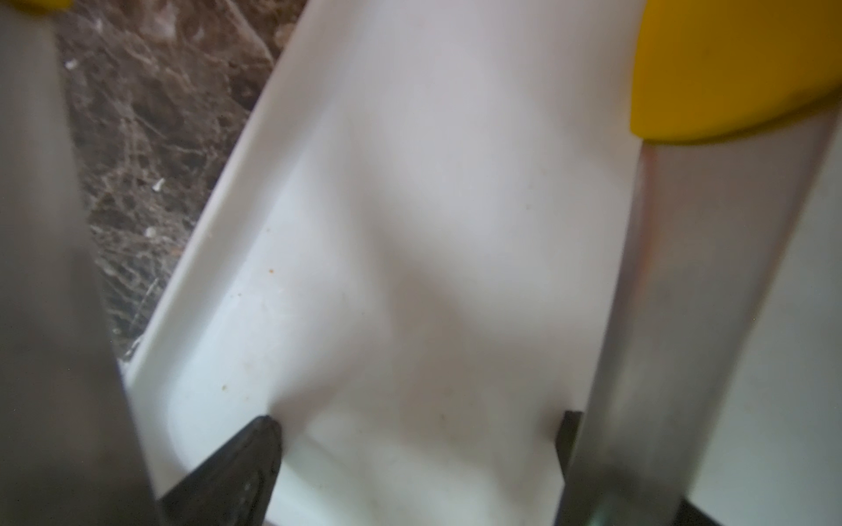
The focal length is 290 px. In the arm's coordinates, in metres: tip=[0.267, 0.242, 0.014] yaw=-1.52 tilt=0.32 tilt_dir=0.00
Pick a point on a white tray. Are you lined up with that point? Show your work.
White tray: at (387, 298)
Going straight down, the gripper lands at: (421, 423)
Error right in the image ≈ -0.011 m
Error up in the image ≈ 0.040 m
Image right, in the arm's axes = (cos(yaw), sin(yaw)) = (cos(-1.52), sin(-1.52)) = (0.051, -0.999)
Image up, in the arm's axes = (-sin(yaw), cos(yaw)) = (0.999, 0.051)
Move = error right × image right + error up × image up = -0.011 × (0.051, -0.999) + 0.040 × (0.999, 0.051) = (0.039, 0.013) m
Goal = tip + move = (0.267, 0.242) + (0.039, 0.013) = (0.306, 0.255) m
Length of the move = √(0.039² + 0.013²) = 0.041 m
Lined up (within 0.02 m)? 0.041 ≥ 0.02, so no
